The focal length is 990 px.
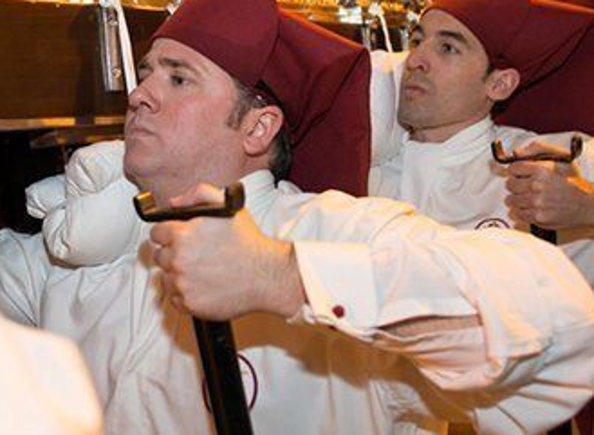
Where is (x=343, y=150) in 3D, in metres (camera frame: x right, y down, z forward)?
(0.11, -0.17, 2.56)

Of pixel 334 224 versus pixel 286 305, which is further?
pixel 334 224

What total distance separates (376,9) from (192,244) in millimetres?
2046

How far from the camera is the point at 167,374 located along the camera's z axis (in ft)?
7.42

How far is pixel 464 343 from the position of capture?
1.74 meters

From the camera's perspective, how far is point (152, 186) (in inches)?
92.9

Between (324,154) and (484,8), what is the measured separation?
1057 millimetres

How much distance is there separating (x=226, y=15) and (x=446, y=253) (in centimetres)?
89

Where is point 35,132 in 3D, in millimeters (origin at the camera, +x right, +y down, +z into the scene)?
(-779, -255, 2894)

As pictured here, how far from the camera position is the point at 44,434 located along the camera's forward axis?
3.16 ft

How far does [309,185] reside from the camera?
2600 mm

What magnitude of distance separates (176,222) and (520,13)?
2028 millimetres

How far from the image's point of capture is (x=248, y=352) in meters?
2.26

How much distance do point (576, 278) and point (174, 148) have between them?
960 millimetres

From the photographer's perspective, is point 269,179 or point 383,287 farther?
point 269,179

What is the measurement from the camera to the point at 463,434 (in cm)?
288

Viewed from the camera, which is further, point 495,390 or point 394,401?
point 394,401

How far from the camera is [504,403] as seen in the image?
75.3 inches

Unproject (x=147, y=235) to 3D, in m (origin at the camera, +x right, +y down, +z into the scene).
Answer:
(-0.38, 0.05, 2.50)

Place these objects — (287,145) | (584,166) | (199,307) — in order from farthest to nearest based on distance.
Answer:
1. (584,166)
2. (287,145)
3. (199,307)

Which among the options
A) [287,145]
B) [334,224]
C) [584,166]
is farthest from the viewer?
[584,166]

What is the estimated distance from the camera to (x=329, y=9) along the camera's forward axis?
10.9 feet

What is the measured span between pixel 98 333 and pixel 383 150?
1417mm
